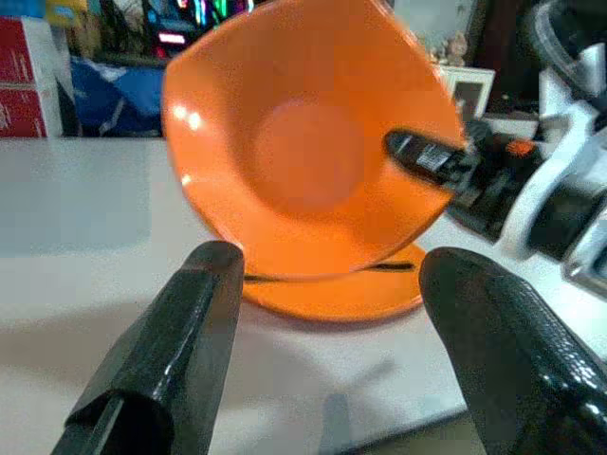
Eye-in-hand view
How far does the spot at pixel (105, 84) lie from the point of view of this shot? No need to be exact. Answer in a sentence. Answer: The distance from the camera to the spot at pixel (105, 84) is 797 mm.
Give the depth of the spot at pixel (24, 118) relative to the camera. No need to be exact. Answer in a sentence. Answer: From where the picture was taken, the spot at pixel (24, 118) is about 688 mm away.
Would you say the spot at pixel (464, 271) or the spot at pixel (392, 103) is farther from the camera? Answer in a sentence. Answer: Depth comparison of the spot at pixel (464, 271) and the spot at pixel (392, 103): the farther is the spot at pixel (392, 103).
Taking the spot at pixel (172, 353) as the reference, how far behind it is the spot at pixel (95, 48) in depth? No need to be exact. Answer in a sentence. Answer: Relative to the spot at pixel (172, 353), the spot at pixel (95, 48) is further back by 965 mm.
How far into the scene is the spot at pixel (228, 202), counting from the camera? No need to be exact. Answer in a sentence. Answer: The distance between the lens and the spot at pixel (228, 202) is 266 mm.
